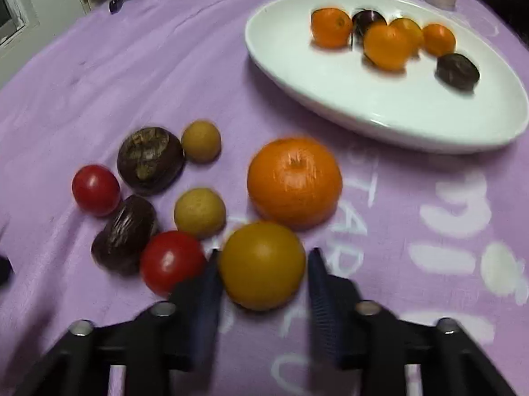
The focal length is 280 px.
Q1. Assess: is the yellow-orange fruit at pixel x=261, y=264 narrow enough for a finger spread of 7cm? Answer yes or no.
A1. yes

Q2. For the purple cloth at pixel x=472, y=298 to end up at the red tomato at pixel x=171, y=261, does it shift right or left?
A2. left

Q3. From the yellow-orange fruit at pixel x=261, y=264 to the purple cloth at pixel x=472, y=298: what is the 3D move in camera-relative left/right, up/down and forward/back?
A3. 10.7cm right; 2.8cm down; 0.4cm forward

